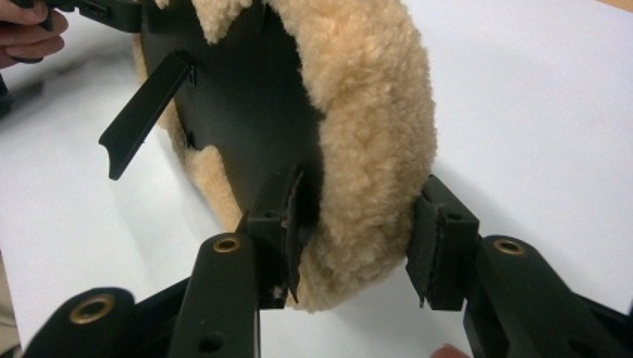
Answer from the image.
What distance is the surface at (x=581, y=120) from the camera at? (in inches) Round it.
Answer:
Roughly 9 inches.
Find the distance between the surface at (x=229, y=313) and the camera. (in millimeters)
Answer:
The depth is 54 millimeters.
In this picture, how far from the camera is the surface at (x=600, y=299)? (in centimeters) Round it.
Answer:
Roughly 17 centimeters from the viewpoint.
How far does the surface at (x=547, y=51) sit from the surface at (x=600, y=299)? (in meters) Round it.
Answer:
Just about 0.19 meters.
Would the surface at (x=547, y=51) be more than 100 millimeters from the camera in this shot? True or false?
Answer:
true
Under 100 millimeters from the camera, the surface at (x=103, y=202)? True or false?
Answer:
false
